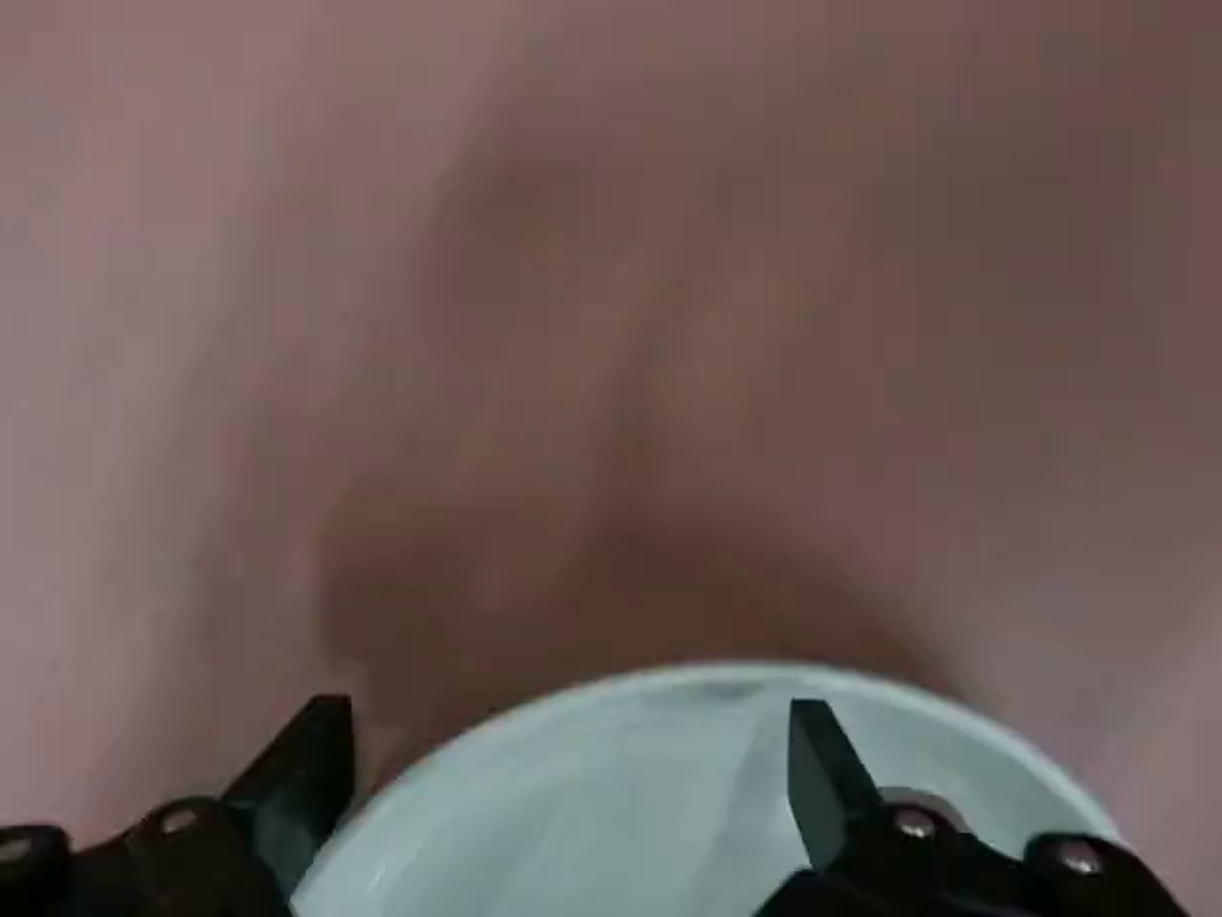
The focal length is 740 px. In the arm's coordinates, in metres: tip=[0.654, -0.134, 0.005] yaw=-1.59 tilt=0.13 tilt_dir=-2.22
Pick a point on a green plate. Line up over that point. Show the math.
Green plate: at (650, 820)
Where the gripper would land: (575, 709)
Error right in the picture ≈ 0.014 m
Error up in the picture ≈ -0.024 m
Picture right, in the arm's axes = (cos(yaw), sin(yaw)) = (cos(-1.59), sin(-1.59)) = (-0.019, -1.000)
Picture up, in the arm's axes = (-sin(yaw), cos(yaw)) = (1.000, -0.019)
Move = error right × picture right + error up × picture up = 0.014 × (-0.019, -1.000) + (-0.024) × (1.000, -0.019) = (-0.024, -0.014) m
New position = tip + move = (0.654, -0.134) + (-0.024, -0.014) = (0.630, -0.148) m
Length of the move = √((-0.024)² + (-0.014)²) = 0.028 m
Lined up before moving (within 0.02 m)? 0.028 ≥ 0.02, so no
